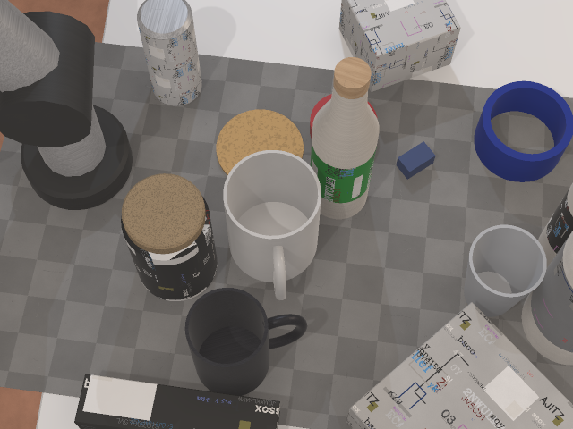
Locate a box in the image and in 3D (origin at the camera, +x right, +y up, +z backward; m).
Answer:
[399,37], at (0.115, 0.181, -1.012)

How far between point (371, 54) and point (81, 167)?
1.029 feet

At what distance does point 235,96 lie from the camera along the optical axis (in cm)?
106.6

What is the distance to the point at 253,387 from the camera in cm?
92.9

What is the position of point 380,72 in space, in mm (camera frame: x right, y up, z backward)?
(97, 148, -1037)

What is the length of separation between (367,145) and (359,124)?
0.029m

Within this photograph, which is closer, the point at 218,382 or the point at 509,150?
the point at 218,382

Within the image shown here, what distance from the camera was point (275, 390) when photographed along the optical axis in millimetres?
937

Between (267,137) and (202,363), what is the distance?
28.9cm

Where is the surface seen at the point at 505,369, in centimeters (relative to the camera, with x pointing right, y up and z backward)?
(19.5, -13.8, -88.5)

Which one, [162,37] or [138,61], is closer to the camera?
[162,37]

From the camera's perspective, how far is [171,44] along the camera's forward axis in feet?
3.116

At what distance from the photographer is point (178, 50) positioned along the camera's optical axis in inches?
37.92

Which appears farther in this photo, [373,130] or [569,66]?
[569,66]

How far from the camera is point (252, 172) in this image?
93.8 centimetres

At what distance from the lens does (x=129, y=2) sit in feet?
3.658

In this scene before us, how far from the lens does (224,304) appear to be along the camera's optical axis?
0.896m

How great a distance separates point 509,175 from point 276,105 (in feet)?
0.837

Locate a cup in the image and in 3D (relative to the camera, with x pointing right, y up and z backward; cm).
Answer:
[503,268], at (21.1, -5.3, -96.9)
